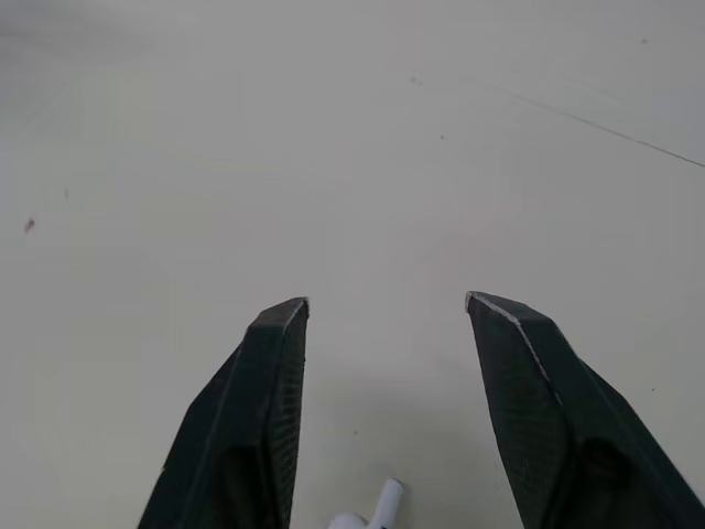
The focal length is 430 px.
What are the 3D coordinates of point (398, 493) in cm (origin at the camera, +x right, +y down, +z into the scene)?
(1.1, 5.7, 10.7)

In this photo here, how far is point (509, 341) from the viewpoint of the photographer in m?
0.077

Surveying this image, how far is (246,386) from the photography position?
6.5cm

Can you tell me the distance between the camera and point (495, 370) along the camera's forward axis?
0.083m

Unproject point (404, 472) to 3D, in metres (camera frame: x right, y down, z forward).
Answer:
(0.013, 0.052, 0.107)

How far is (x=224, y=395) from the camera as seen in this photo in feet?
0.215

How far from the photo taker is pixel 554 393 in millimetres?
62

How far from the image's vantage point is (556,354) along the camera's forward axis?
0.221 ft

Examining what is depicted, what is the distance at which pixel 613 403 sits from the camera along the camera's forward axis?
0.062 metres

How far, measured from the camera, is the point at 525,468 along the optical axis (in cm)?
7.1

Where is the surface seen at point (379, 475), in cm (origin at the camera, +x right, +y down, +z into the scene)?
(0.6, 5.3, 10.7)

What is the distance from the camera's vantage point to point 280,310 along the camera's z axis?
87mm
